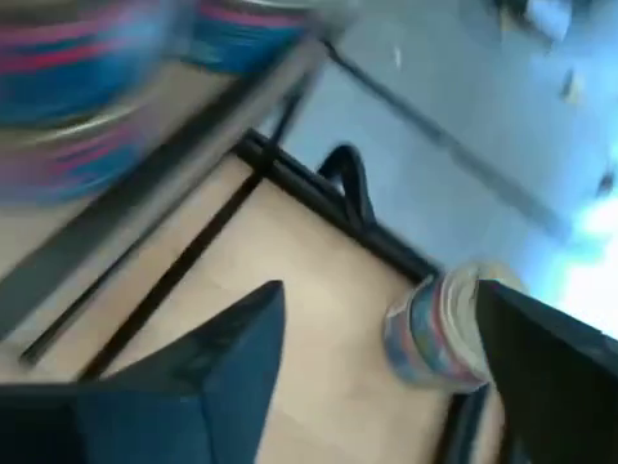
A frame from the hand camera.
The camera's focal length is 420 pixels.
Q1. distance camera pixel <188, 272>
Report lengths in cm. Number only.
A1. 30.9

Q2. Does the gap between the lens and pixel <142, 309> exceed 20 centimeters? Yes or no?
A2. yes

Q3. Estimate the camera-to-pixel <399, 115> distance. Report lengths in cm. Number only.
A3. 46.1

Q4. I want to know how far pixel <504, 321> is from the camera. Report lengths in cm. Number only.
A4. 9.4

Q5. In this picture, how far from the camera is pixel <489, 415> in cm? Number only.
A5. 34.4

